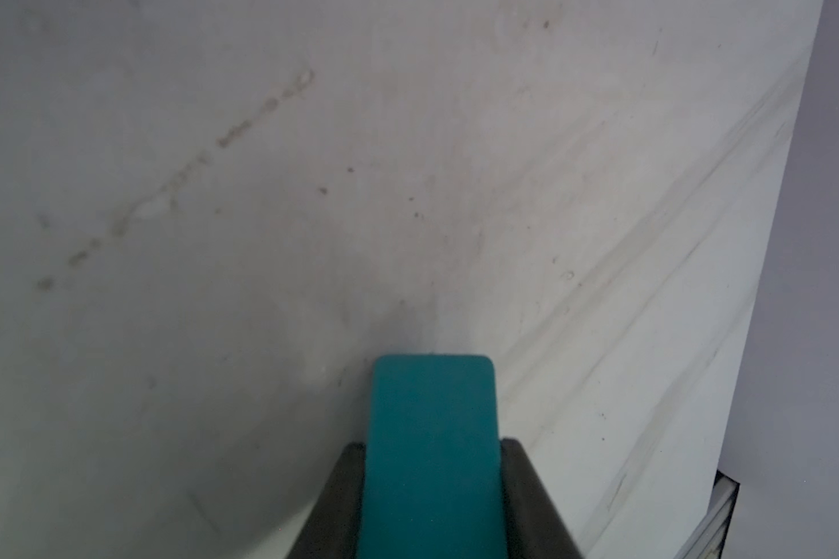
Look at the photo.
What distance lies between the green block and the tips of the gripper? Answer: ~1.8 cm
